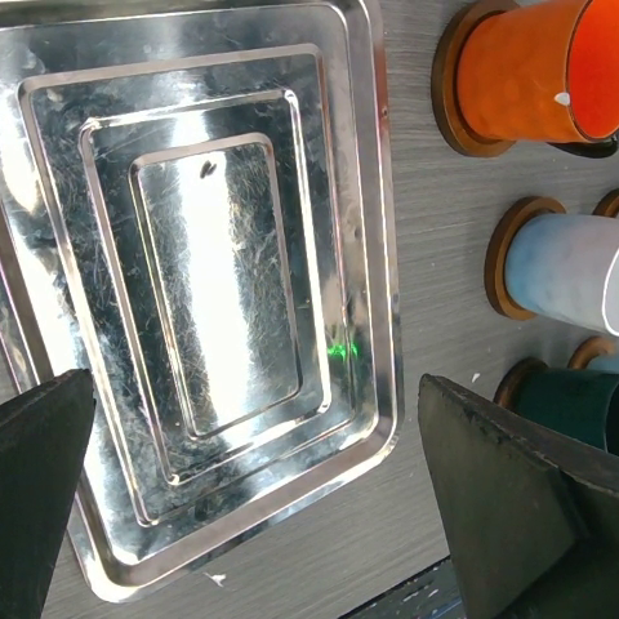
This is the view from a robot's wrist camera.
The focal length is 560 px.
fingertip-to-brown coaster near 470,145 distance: 332 mm
